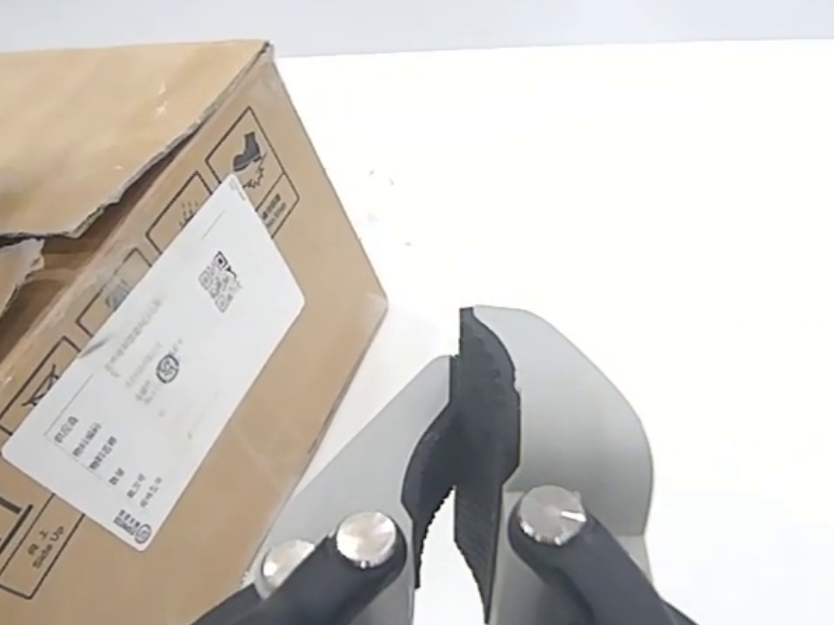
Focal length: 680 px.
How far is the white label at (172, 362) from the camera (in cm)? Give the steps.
Physical span ~ 12.6 cm
Edges: (69, 504), (268, 232)
Span in pixels = sqrt((268 - 69)**2 + (504 - 232)**2) = 337 px
Distance from the camera = focal length * physical span / span in pixels = 680 * 12.6 / 337 = 25.4 cm
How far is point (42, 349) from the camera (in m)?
0.204
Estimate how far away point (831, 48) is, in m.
0.426
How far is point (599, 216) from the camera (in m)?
0.394
